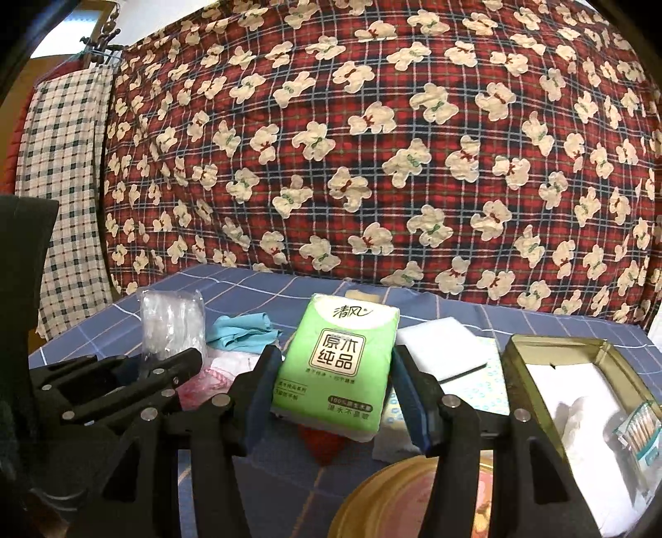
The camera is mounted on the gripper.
Q: The surface at [361, 77]: more than 55 centimeters from the lens or not?
A: no
Q: How far into the scene is the surface at [159, 359], counting from the camera? Tell me briefly.
A: I'd say 13.0 centimeters.
Q: Is the surface at [348, 414] nearer than 5 centimeters to the camera or not?
A: no
Q: Depth check: is the surface at [173, 121] in front of the surface at [366, 130] from the camera's point of view?
A: no
Q: What depth does the camera see the surface at [528, 211] at? Tell me briefly.
A: I'd say 32.6 centimeters.
Q: What is the direct line distance between the surface at [159, 359] and the surface at [528, 211]? Tell me briefly.
A: About 51.5 centimeters apart.
Q: What's the depth of the surface at [382, 226] in this frame? Tell me briefly.
A: Close to 40.6 centimeters.
